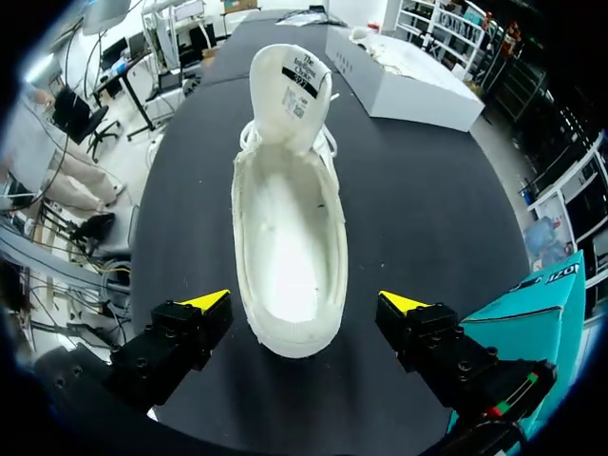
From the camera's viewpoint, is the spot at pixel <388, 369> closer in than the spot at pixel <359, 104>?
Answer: Yes.
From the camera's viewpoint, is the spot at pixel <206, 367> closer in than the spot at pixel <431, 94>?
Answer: Yes.
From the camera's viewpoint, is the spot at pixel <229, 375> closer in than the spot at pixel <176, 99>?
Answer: Yes.
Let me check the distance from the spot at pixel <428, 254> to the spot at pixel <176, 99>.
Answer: 1930 mm.
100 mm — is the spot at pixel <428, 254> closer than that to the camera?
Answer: No.
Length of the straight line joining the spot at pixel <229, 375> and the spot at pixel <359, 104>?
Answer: 467 mm.
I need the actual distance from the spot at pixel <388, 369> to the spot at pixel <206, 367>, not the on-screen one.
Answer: 199 mm.
